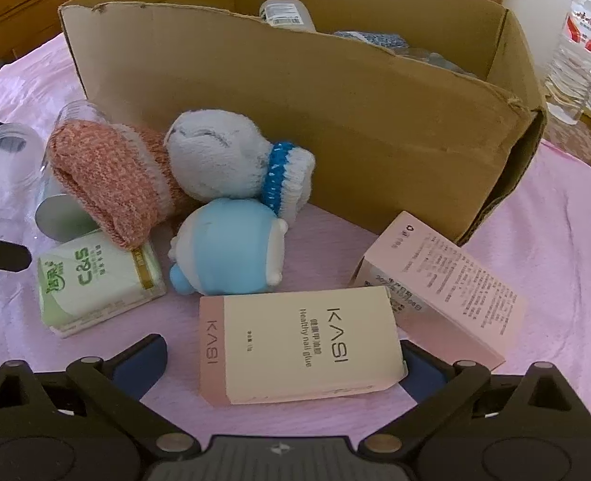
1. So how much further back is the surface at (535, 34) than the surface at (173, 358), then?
Approx. 592 mm.
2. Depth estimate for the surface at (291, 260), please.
Approx. 178 mm.
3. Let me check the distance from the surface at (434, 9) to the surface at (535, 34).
Approx. 879 mm.
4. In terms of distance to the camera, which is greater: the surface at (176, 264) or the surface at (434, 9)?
The surface at (434, 9).
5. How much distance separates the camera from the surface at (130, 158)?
Approx. 143 mm.
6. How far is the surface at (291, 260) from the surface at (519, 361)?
Approx. 133 mm.
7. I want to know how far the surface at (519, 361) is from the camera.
Approx. 148 mm.
